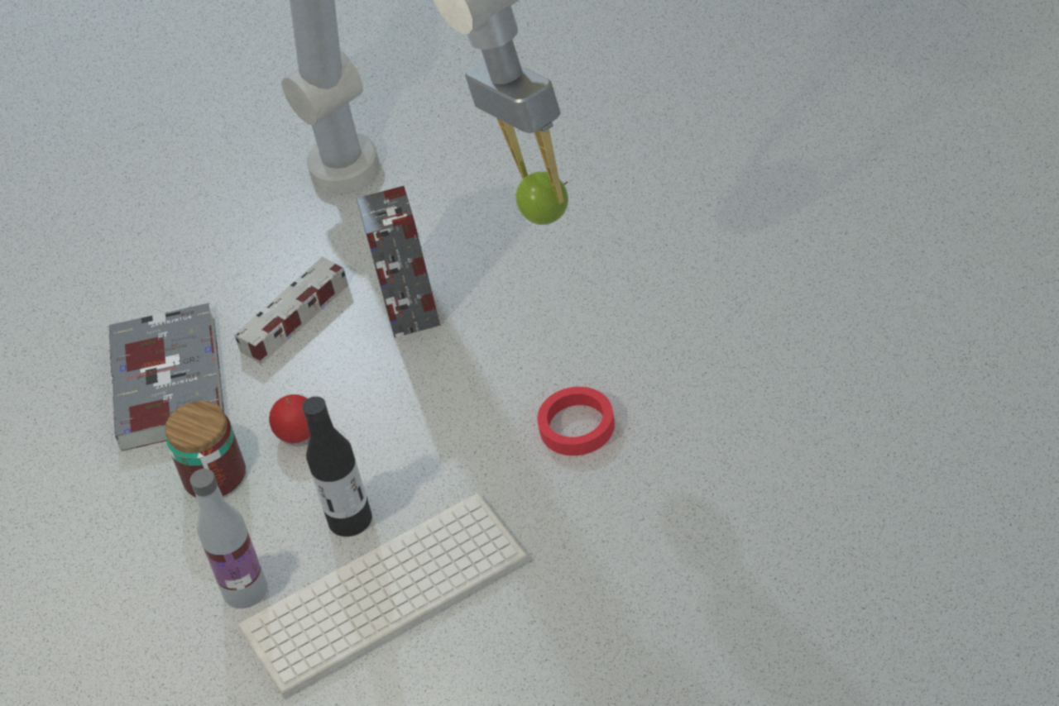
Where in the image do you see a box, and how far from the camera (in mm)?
(291, 310), 3283 mm

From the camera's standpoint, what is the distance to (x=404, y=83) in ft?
11.95

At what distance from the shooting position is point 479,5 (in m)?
2.79

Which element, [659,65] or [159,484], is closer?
[159,484]

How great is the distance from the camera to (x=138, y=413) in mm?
3196

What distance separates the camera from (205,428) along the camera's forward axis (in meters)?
3.05

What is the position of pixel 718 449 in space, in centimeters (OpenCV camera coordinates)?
(25.0, 12.7, 305.2)

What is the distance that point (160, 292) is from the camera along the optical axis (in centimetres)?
340.1

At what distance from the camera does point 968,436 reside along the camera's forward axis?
3.01 m

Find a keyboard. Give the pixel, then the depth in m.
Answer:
(381, 593), 2.947 m

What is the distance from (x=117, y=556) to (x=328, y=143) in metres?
0.73

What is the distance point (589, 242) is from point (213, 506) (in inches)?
30.30

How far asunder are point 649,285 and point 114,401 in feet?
2.52

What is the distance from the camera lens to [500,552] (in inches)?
116.89

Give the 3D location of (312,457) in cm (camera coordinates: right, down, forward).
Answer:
(-27.6, 13.3, 293.9)

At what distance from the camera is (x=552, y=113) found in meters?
2.88

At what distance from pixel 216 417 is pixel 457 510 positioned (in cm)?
34.6

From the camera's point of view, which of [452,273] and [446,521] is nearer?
[446,521]
